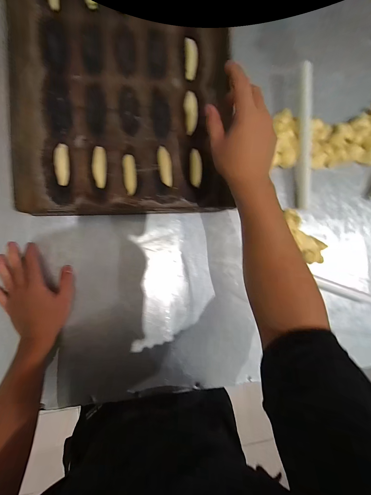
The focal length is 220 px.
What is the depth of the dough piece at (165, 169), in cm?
41.3
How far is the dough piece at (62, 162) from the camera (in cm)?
38.5
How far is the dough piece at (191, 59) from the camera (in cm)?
42.0
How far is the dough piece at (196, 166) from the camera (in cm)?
42.2
